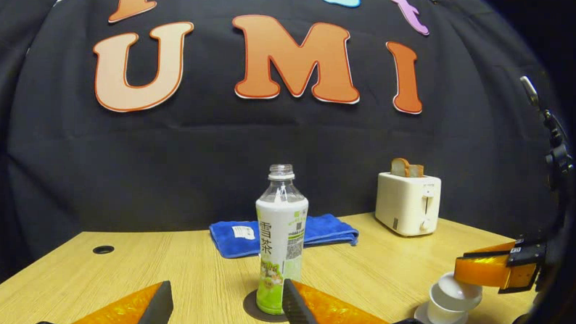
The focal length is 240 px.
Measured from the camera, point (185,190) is 55.5 cm away.
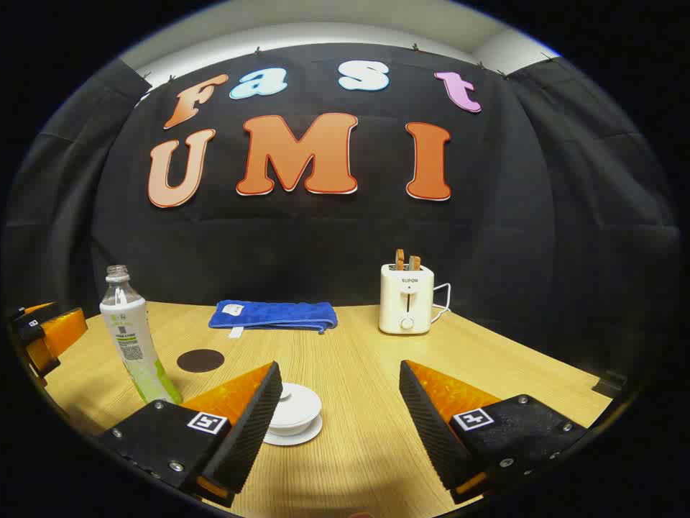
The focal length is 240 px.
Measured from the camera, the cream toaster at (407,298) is 48.3 cm away.
